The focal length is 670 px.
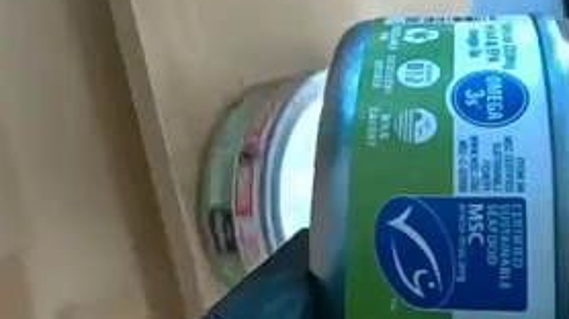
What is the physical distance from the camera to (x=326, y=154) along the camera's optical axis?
0.086 metres

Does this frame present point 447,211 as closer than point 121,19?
Yes

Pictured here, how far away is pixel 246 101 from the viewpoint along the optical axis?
219 millimetres

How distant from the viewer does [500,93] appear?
8.0 cm

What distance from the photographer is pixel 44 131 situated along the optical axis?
0.226m

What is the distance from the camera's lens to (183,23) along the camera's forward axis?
8.34 inches

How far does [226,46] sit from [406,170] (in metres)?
0.152

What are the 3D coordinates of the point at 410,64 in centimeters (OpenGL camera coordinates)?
(1.7, 1.3, -8.7)

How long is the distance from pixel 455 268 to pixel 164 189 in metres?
0.146

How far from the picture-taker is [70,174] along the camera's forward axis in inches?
9.12

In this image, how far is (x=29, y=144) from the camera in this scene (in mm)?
223

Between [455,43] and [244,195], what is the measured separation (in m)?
0.113

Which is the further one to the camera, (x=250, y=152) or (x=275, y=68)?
(x=275, y=68)

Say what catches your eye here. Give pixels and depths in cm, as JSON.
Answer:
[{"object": "green-labelled seafood tin", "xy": [461, 225], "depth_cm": 7.6}]

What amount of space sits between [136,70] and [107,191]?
0.053 m

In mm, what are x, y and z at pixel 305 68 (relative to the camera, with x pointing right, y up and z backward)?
(9, 34, -247)

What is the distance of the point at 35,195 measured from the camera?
0.733 feet
